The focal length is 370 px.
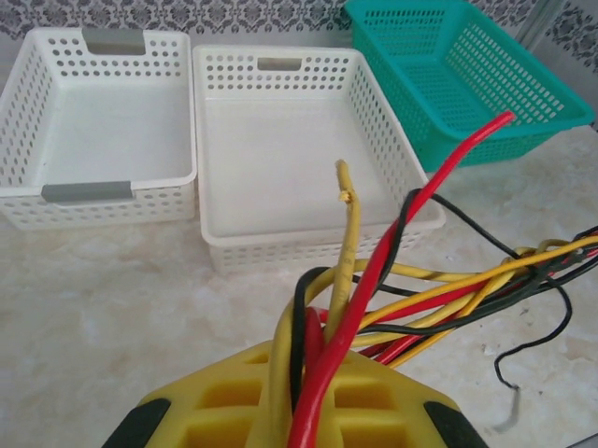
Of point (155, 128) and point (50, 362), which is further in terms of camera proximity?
point (155, 128)

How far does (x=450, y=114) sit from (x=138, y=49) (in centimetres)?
51.5

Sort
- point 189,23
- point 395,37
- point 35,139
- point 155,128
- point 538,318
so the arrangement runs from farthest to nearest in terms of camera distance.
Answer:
point 395,37, point 189,23, point 155,128, point 35,139, point 538,318

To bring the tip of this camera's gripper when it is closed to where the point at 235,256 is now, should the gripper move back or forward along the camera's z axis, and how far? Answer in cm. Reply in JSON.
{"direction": "forward", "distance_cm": 28.1}

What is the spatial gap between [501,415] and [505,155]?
37.9 centimetres

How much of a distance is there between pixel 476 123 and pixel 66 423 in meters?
0.70

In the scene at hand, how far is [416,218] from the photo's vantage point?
0.43 metres

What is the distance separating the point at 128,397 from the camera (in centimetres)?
32.7

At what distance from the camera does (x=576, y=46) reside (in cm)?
75.0

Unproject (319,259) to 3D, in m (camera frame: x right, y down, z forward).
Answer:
(0.030, 0.038, 0.423)

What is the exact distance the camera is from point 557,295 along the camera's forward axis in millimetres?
450

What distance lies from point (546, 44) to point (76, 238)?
991 millimetres

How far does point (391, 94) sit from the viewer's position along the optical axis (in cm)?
53.9

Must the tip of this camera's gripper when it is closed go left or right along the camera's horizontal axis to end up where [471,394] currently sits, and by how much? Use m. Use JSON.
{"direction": "right", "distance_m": 0.179}

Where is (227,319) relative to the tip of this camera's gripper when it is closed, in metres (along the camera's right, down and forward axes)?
(-0.068, 0.062, 0.286)

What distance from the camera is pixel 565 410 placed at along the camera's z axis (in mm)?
370

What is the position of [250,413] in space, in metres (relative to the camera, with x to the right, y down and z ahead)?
(-0.007, 0.031, 0.061)

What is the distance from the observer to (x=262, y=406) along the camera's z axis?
2.49 inches

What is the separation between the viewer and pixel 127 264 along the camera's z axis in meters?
0.40

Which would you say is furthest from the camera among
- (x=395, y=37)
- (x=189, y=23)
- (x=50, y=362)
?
(x=395, y=37)

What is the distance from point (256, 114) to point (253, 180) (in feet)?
0.45

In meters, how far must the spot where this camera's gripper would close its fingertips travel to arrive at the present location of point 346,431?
0.04

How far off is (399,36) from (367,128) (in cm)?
26.4

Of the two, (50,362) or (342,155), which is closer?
(50,362)

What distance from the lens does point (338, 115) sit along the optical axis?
0.59 metres

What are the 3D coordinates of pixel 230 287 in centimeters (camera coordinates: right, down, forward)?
(-6.8, 6.6, 40.1)

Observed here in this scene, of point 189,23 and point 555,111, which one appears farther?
point 189,23
